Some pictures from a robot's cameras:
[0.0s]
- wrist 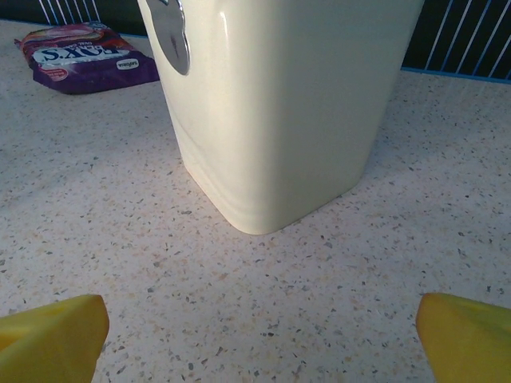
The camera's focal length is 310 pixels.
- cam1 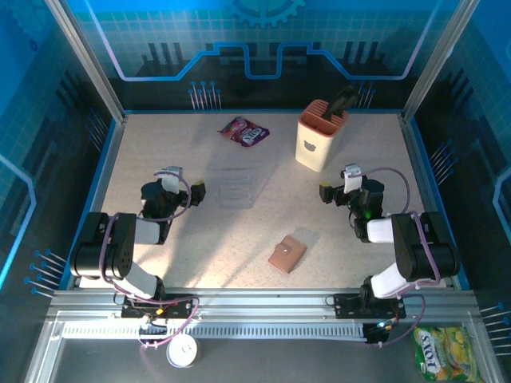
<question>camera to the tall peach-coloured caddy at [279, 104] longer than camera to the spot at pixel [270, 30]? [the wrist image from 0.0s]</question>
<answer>Yes</answer>
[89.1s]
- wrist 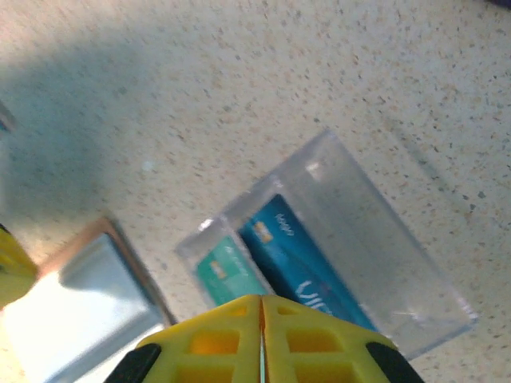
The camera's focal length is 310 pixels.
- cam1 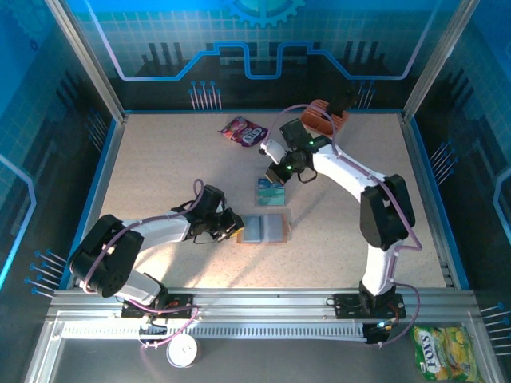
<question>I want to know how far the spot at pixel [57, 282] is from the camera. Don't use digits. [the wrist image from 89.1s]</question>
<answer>Twenty-one centimetres</answer>
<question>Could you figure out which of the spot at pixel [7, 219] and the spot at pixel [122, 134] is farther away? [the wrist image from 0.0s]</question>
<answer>The spot at pixel [122, 134]</answer>
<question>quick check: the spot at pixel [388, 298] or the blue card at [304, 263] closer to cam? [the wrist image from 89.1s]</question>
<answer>The blue card at [304, 263]</answer>
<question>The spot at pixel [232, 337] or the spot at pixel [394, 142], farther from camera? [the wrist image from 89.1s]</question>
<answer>The spot at pixel [394, 142]</answer>
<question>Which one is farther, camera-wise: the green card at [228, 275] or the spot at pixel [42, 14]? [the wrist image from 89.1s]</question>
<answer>The spot at pixel [42, 14]</answer>
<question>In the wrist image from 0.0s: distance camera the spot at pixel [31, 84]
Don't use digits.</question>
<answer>Thirty-seven centimetres</answer>
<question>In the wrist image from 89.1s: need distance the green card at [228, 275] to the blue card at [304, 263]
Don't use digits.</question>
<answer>Four centimetres</answer>
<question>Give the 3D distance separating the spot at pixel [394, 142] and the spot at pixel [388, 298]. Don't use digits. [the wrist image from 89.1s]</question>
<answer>Ten centimetres</answer>
